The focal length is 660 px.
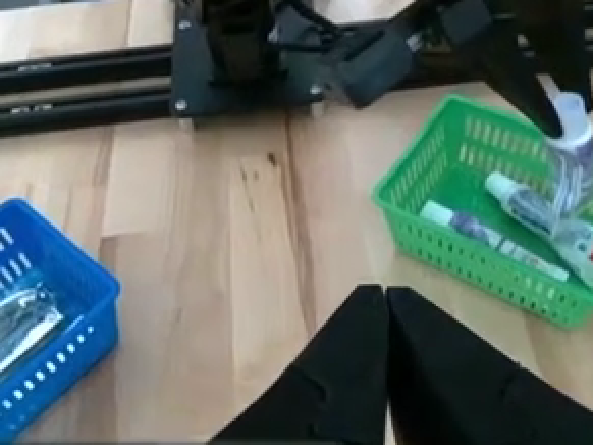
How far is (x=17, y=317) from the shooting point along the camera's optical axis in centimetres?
42.0

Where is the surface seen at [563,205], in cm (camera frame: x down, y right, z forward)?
(-1.0, 15.1, 36.6)

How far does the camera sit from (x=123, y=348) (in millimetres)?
420

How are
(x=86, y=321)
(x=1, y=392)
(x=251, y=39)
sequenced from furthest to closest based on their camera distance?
(x=251, y=39) > (x=86, y=321) > (x=1, y=392)

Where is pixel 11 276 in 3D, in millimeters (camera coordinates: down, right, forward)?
(35, -188, 444)

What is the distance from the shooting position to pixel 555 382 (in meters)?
0.380

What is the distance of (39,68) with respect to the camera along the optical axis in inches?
22.52

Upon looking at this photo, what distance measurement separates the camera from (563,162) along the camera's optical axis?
33.5cm

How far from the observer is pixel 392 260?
0.442 m

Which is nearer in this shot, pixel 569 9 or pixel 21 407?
pixel 569 9

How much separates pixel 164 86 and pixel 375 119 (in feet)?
0.584

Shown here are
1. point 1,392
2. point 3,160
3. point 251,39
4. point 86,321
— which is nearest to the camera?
point 1,392

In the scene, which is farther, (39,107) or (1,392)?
(39,107)

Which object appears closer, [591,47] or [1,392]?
[1,392]

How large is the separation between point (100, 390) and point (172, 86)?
0.249 meters

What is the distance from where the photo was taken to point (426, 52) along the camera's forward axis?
0.961 ft

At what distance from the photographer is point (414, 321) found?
89mm

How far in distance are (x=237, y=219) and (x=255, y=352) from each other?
106 millimetres

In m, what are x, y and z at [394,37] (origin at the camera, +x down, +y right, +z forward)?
(-0.077, 0.041, 0.273)

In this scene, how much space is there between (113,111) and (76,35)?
131 mm

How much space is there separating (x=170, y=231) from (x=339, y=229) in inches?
4.73

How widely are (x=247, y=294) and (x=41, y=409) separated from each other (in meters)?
0.138

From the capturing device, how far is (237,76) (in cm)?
52.3
